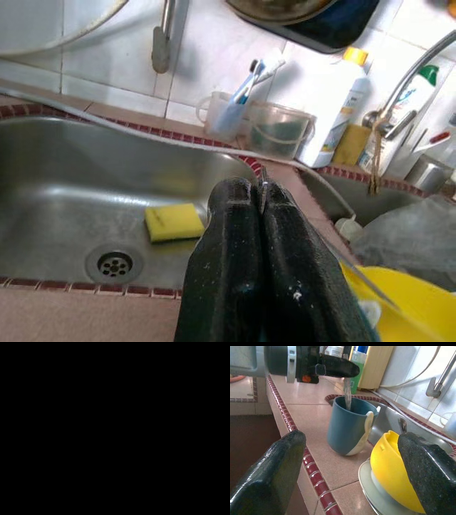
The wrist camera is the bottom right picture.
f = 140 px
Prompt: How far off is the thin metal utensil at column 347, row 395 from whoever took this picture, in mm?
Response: 266 mm

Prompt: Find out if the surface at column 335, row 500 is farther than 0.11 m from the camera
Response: yes

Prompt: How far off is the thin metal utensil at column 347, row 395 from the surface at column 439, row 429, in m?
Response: 0.465 m

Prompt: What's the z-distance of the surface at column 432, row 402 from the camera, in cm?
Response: 60.1 cm

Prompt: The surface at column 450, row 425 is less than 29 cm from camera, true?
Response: no

